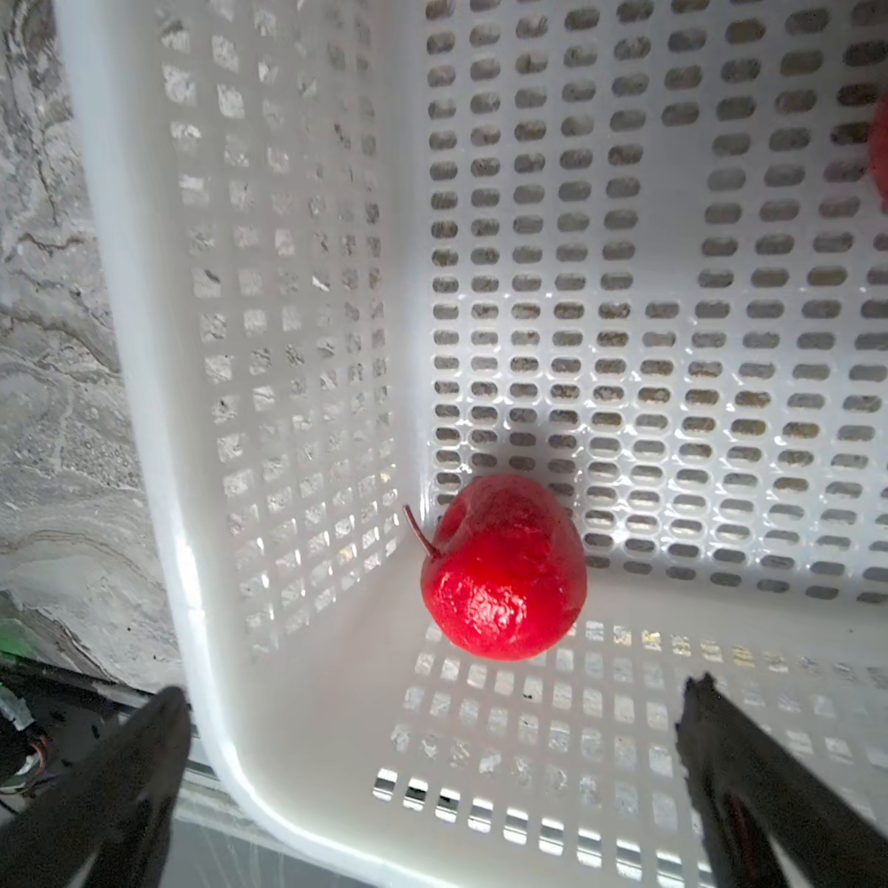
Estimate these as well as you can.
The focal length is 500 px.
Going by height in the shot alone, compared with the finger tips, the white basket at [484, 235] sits higher.
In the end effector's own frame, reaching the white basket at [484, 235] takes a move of 2.1 centimetres right, 6.4 centimetres up and 13.9 centimetres forward.
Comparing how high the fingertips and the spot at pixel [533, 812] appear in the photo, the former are higher.
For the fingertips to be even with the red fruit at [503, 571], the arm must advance 6.0 centimetres.
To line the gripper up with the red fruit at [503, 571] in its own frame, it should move 2.3 centimetres right and 2.1 centimetres down.
